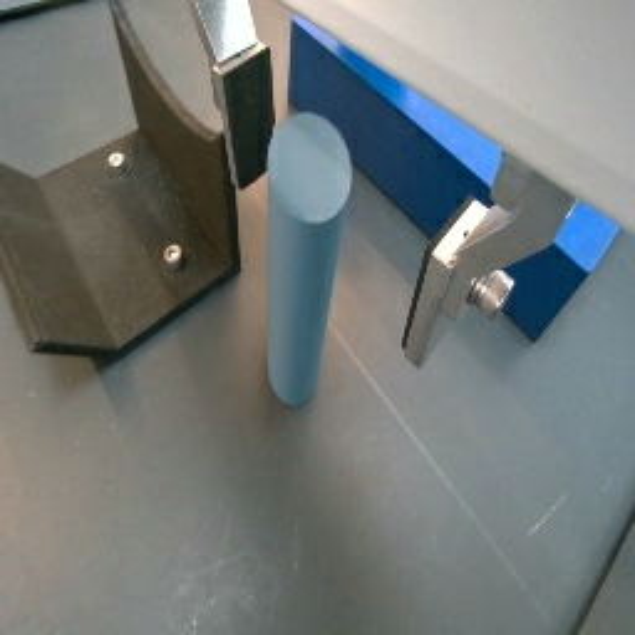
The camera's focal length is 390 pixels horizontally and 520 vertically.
how wide would u say the pale bluish-white block located at 308,162 is
Give it in inches. Number only.
1.0
What's the depth to the pale bluish-white block located at 308,162 (inches)? Number only.
5.2
